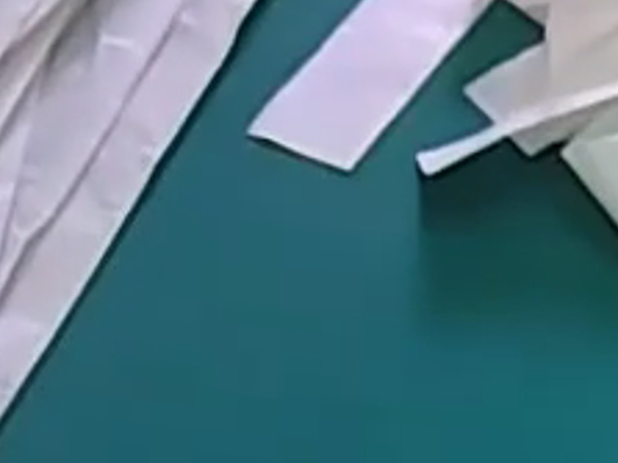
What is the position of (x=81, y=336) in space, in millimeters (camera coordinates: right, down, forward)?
(-73, 34, 527)

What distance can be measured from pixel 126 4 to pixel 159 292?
0.142 meters

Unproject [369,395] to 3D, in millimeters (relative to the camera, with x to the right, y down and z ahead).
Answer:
(19, 51, 501)

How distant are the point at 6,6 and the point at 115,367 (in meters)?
0.154

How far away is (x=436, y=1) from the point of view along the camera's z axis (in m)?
0.622

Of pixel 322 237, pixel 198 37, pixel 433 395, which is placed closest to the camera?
pixel 433 395

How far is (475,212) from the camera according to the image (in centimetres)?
54.4

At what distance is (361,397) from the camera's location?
0.500 m

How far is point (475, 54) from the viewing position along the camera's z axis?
0.596 meters

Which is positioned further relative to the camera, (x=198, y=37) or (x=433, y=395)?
(x=198, y=37)

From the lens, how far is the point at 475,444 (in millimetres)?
483

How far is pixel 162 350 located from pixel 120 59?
139mm

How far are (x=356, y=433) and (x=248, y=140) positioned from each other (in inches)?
5.28

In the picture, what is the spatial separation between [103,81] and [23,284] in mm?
94

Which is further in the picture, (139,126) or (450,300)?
(139,126)

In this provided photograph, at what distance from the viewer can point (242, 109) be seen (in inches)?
23.29

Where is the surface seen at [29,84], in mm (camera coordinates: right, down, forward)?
(-100, -53, 583)

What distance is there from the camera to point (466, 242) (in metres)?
0.536

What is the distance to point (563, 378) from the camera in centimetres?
49.3

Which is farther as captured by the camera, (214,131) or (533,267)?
(214,131)

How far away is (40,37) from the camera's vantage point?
0.594 metres

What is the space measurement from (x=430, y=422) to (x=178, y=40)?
7.92 inches

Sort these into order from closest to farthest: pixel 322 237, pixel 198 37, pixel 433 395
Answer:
pixel 433 395, pixel 322 237, pixel 198 37
